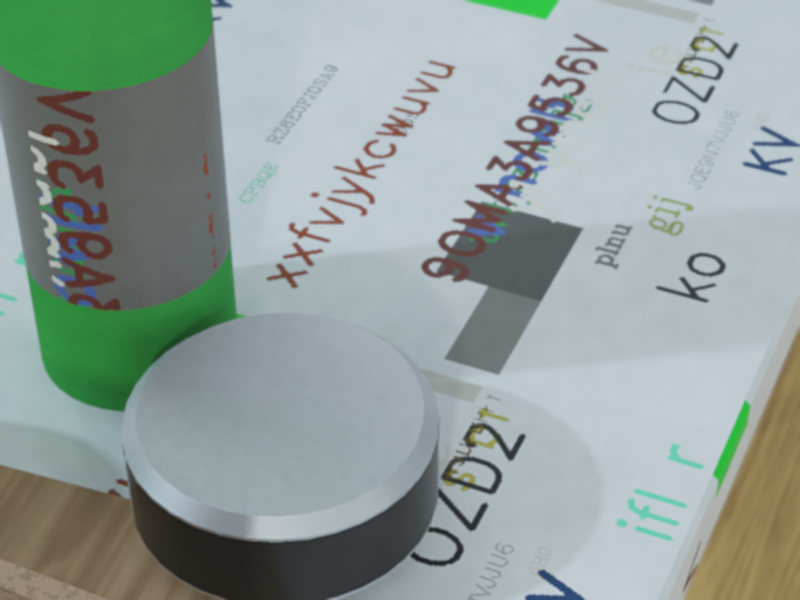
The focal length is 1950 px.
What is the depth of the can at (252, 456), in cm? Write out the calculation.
Actual size ≈ 8.3 cm
Edges: (124, 456), (438, 456)
Apparent size = 438 − 124 = 314 px
Distance = focal length × actual size / apparent size = 1950 × 8.3 / 314 = 51.5 cm
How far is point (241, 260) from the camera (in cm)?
62.4
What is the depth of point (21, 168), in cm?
52.5
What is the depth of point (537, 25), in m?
0.723
